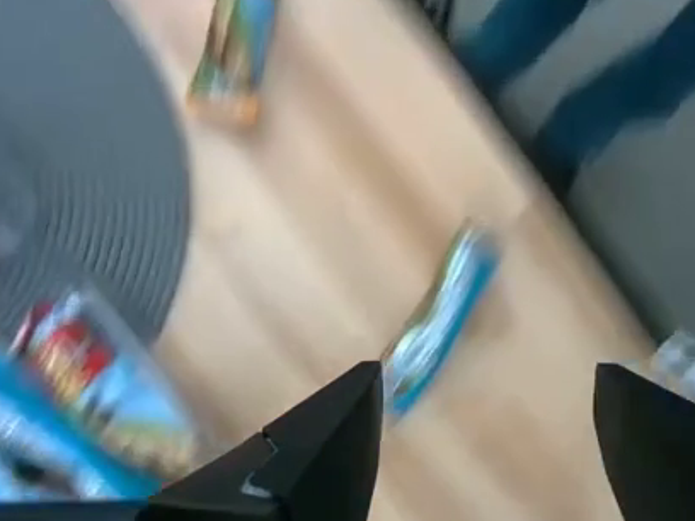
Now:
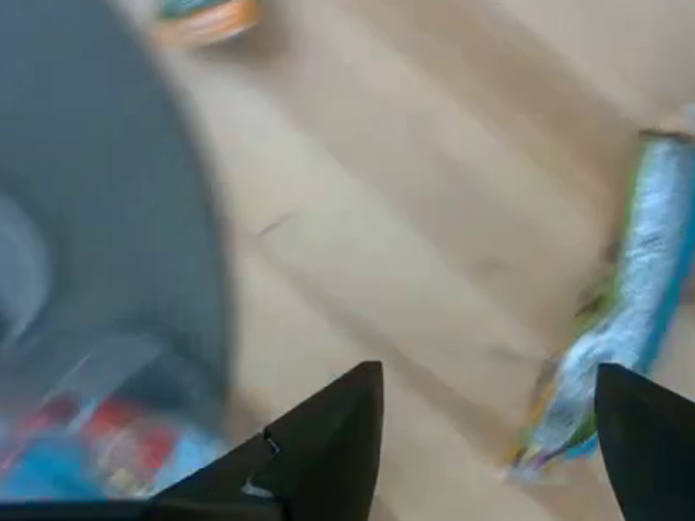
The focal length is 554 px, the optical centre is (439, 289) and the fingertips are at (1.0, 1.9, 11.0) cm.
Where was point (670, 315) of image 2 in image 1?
[456, 330]
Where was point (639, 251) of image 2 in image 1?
[447, 290]
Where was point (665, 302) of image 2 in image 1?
[455, 321]
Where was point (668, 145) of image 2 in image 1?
[468, 239]
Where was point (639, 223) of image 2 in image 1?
[449, 276]
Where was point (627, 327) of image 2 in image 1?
[432, 335]
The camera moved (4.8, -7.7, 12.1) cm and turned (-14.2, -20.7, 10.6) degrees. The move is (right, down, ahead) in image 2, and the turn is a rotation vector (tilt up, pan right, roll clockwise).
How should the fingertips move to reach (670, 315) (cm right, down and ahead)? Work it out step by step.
Same point in image 1: (456, 330)
Lens distortion: small
With the camera's turn undone = (456, 330) rotated by (14.2, 20.7, -10.6) degrees = (664, 164)
Disparity in y = 164 - 315 = -151 px
Pixels from centre = 164 - 289 = -125 px
Depth = (focal length × move down - pixels from centre × move ahead) / disparity = (554 × (-7.7) - (-125) × 12.1) / (-151) = (-4265.8 - (-1512.5)) / (-151) = -2753.3 / (-151) = 18.2 cm
Right of the camera = (x - centre x) × depth / focal length = (670 - 439) × 18.2 / 554 = 7.6 cm
Down from the camera = (y - centre y) × depth / focal length = (315 - 289) × 18.2 / 554 = 0.9 cm
Offset = (right, down, depth) - fingertips = (7.6, 0.9, 18.2) - (1.0, 1.9, 11.0) = (6.6, -1.0, 7.2) cm
Between the fingers? no
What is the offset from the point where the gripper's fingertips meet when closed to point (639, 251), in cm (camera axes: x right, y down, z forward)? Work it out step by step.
Same point in image 1: (447, 290)
Lens distortion: small
With the camera's turn undone = (447, 290) rotated by (14.2, 20.7, -10.6) degrees = (647, 122)
Disparity in y = 122 - 251 = -129 px
Pixels from centre = 122 - 289 = -167 px
Depth = (focal length × move down - pixels from centre × move ahead) / disparity = (554 × (-7.7) - (-167) × 12.1) / (-129) = (-4265.8 - (-2020.7)) / (-129) = -2245.1 / (-129) = 17.4 cm
Right of the camera = (x - centre x) × depth / focal length = (639 - 439) × 17.4 / 554 = 6.3 cm
Down from the camera = (y - centre y) × depth / focal length = (251 - 289) × 17.4 / 554 = -1.2 cm
Offset = (right, down, depth) - fingertips = (6.3, -1.2, 17.4) - (1.0, 1.9, 11.0) = (5.3, -3.1, 6.4) cm
Between the fingers? no
